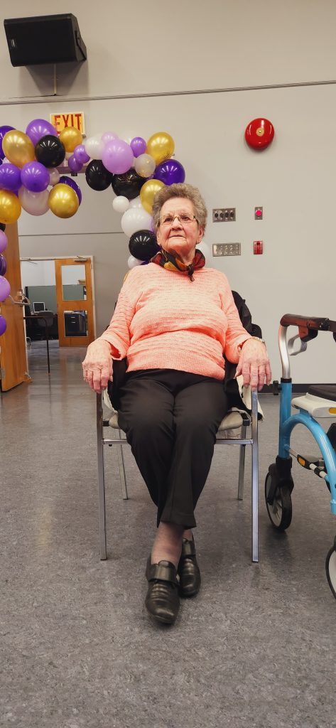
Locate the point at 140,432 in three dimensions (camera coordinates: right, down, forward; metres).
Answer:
(-0.07, 0.18, 1.25)

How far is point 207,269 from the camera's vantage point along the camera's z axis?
171 cm

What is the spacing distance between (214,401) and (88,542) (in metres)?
0.67

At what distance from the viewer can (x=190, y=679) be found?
0.97 metres

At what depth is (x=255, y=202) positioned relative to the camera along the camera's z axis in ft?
12.4

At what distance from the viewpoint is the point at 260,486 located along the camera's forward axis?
2.02 metres

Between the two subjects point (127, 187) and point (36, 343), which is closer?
point (127, 187)

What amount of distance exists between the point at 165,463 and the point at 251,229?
2.96 m

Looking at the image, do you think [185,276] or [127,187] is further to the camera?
[127,187]

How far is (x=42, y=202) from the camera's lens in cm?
347

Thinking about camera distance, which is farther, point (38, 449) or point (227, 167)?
point (227, 167)

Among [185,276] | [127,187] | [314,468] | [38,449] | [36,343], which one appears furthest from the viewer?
[36,343]

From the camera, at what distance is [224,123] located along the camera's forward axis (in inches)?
147

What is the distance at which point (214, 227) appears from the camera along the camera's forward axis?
382 cm

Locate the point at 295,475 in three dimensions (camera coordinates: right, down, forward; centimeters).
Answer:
(58, 51, 215)

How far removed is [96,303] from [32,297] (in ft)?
12.1

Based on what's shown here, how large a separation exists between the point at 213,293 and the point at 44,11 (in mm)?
3647

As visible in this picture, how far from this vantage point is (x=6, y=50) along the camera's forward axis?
12.7 ft

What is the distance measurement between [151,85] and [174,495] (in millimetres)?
3588

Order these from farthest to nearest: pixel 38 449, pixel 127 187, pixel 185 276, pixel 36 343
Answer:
pixel 36 343
pixel 127 187
pixel 38 449
pixel 185 276

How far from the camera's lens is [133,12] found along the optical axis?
3.73 m

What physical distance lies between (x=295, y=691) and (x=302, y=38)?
4.24 metres

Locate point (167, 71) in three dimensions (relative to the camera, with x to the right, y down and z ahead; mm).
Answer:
(-6, -2319, 3719)
